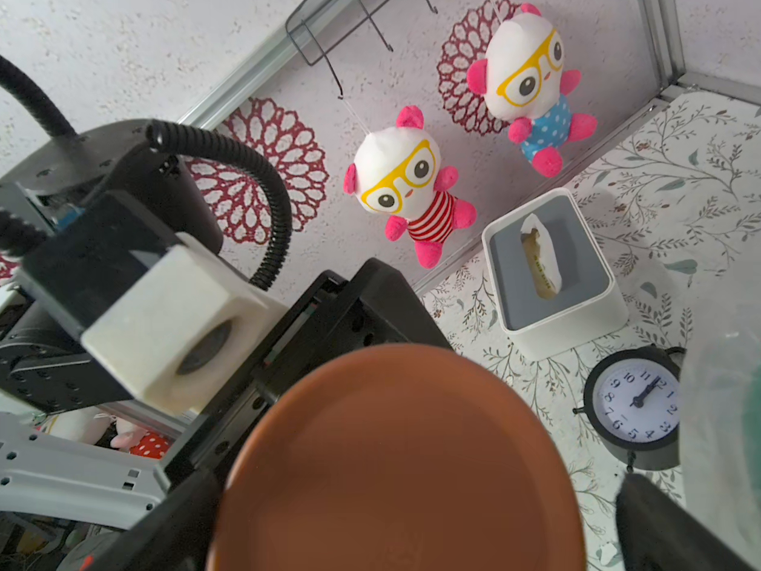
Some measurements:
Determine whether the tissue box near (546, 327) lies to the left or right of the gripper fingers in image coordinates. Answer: right
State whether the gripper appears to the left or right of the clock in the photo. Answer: left
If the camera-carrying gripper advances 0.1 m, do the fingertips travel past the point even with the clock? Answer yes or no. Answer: no
